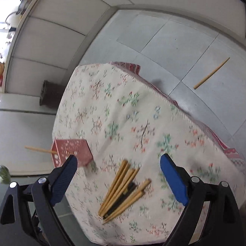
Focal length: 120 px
Of the basket at (71,151) and the single chopstick at (211,74), the one sitting further away is the single chopstick.
The z-distance from the camera to point (115,60) is 0.683 meters.
From the camera's viewpoint, the closer of point (137,190) and point (129,67) is point (137,190).
From the lens, point (155,159) is about 0.194 meters away.
